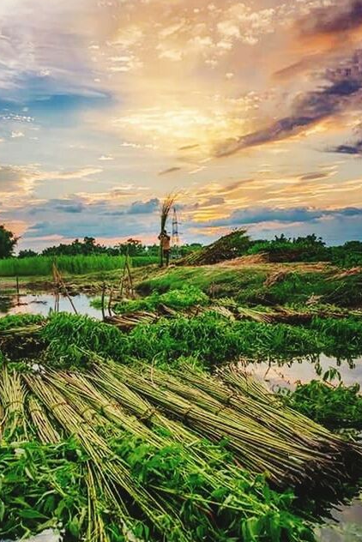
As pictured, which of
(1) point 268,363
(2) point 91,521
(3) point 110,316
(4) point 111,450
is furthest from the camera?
(3) point 110,316

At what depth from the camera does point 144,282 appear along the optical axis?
18007 mm

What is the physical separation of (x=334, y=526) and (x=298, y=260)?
48.5 feet

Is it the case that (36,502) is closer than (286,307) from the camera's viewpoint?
Yes

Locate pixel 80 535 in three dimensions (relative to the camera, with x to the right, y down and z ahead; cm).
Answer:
(-55, 146, 264)

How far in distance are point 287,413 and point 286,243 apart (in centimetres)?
1592

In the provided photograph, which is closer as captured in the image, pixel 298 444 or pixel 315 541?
pixel 315 541

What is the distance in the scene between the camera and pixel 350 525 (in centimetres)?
294

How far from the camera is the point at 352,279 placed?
13026 millimetres

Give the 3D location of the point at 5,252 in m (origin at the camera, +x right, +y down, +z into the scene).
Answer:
(-14.51, -1.49, 41.46)

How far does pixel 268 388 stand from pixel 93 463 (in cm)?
314

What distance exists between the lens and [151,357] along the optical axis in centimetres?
680

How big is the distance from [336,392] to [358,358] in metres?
2.82

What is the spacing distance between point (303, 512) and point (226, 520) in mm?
609

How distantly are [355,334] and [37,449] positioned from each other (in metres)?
6.77

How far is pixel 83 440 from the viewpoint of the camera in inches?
134

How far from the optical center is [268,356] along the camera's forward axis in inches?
303

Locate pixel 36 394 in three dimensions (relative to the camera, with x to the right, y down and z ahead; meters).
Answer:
(-1.40, 1.19, 4.74)

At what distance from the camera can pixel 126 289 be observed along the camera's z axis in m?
17.8

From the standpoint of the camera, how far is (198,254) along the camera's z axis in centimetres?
2001

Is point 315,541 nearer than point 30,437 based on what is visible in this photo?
Yes

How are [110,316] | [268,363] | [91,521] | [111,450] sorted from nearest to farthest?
[91,521] < [111,450] < [268,363] < [110,316]

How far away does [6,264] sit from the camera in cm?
2862
